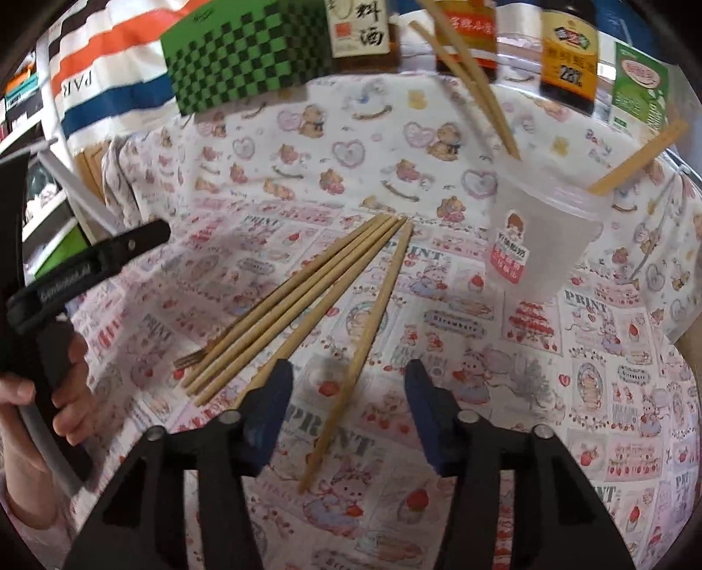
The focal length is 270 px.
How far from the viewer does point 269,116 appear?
0.230m

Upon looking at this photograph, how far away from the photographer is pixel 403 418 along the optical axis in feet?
0.442

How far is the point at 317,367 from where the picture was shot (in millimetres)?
162

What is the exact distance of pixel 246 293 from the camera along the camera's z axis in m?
0.211

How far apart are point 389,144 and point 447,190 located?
0.071 metres

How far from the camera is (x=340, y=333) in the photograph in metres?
0.178

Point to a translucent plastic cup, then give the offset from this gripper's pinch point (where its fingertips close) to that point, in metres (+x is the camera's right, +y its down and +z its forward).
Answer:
[540, 254], offset (0.129, -0.064, 0.018)

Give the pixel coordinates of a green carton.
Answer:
(641, 83)

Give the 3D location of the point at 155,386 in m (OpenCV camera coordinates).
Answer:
(-0.144, 0.068, 0.154)

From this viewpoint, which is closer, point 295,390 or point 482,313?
point 295,390

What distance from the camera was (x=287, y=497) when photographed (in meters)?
0.108

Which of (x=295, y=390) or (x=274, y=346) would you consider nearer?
(x=295, y=390)

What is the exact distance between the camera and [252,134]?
0.825 feet

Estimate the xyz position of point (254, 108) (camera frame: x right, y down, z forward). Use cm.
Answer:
(-10.3, -20.3, 22.6)

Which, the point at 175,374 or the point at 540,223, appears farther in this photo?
the point at 175,374

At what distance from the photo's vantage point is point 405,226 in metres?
0.255

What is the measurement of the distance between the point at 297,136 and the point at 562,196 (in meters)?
0.247

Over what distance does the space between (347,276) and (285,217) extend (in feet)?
0.417

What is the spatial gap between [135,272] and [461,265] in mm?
363
